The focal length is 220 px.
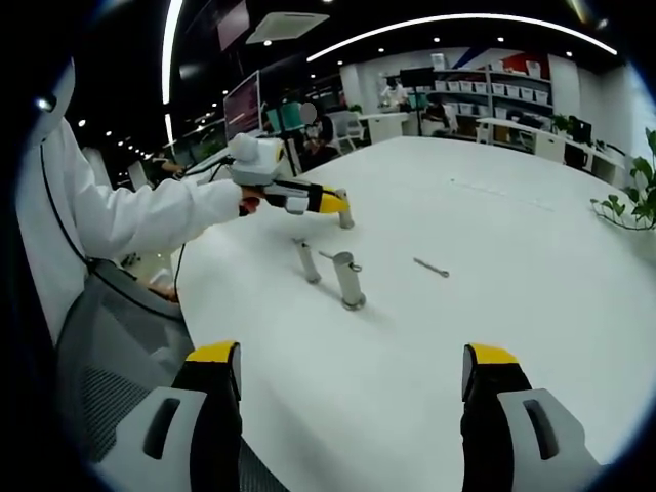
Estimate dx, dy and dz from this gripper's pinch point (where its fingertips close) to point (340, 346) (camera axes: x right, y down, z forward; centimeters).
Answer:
(-0.5, 3.0, 7.1)

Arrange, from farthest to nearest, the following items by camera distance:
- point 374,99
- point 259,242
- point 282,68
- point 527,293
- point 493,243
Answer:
point 374,99 > point 282,68 > point 259,242 > point 493,243 > point 527,293

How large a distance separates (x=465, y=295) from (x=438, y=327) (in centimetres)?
5.4

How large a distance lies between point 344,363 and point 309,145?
2495 mm

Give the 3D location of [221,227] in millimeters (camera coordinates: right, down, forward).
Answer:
(-310, -63, 504)

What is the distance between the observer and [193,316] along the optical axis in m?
0.263

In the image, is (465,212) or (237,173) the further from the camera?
(465,212)

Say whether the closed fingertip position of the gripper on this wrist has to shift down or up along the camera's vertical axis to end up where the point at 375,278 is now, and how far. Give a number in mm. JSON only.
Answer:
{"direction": "up", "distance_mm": 29}

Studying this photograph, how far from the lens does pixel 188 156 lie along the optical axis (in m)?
3.720

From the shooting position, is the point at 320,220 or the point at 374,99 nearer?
the point at 320,220

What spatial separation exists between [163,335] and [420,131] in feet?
13.924

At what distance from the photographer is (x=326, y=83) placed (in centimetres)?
460.8

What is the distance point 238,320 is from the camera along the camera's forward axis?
24.6cm

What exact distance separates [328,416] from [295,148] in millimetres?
2477

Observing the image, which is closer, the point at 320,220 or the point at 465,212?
the point at 465,212

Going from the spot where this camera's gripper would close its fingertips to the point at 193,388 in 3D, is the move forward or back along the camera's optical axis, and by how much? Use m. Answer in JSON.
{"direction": "back", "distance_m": 0.066}

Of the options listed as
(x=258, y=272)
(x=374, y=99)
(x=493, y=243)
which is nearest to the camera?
(x=493, y=243)

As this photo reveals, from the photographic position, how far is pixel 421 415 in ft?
0.415

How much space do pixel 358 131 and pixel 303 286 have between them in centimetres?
358.7

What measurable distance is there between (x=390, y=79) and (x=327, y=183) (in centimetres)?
539.0

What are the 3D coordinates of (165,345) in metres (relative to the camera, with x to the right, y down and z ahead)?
(-0.245, 0.132, 0.207)

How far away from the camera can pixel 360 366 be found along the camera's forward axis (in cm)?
17.6

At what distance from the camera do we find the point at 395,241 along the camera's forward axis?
0.312 meters

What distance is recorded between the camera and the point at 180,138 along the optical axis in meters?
3.542

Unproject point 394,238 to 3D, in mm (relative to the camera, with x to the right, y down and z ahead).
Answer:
(78, -19, 320)

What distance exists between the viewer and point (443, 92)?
12.143 ft

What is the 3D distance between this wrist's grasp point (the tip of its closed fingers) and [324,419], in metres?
0.080
